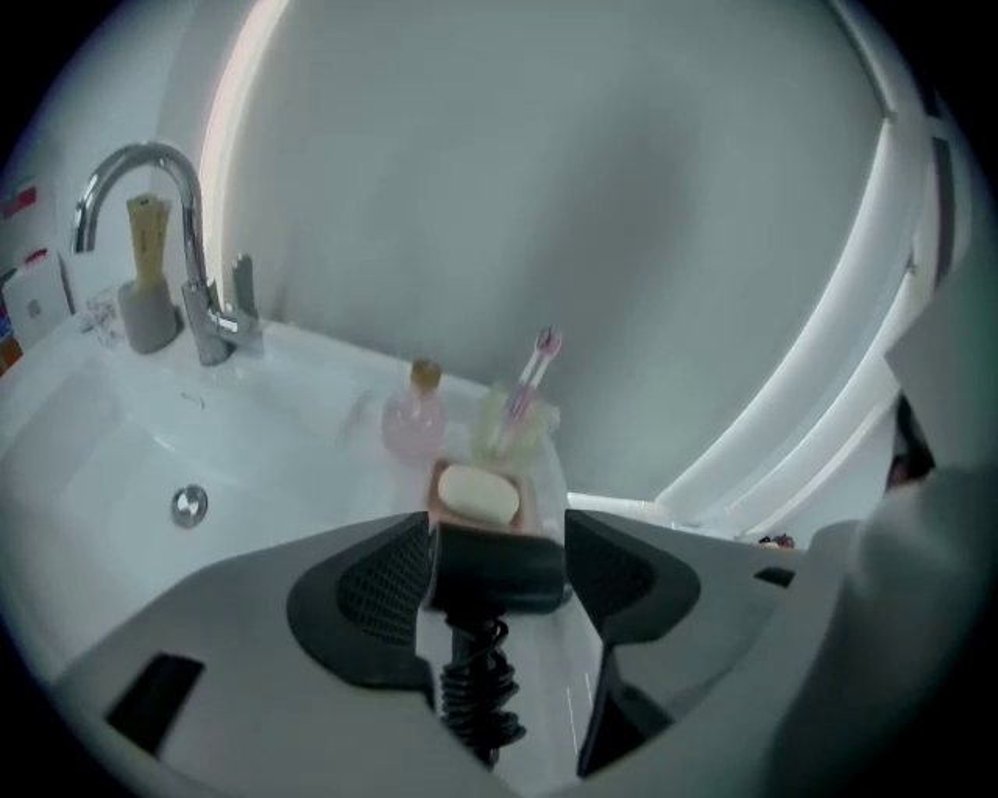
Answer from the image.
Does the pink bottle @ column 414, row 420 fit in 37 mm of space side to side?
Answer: Nope.
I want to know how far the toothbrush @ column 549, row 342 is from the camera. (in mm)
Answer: 285 mm.
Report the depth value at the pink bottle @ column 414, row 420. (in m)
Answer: 0.251 m.
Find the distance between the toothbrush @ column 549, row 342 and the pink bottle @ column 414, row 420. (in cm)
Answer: 18.6 cm.
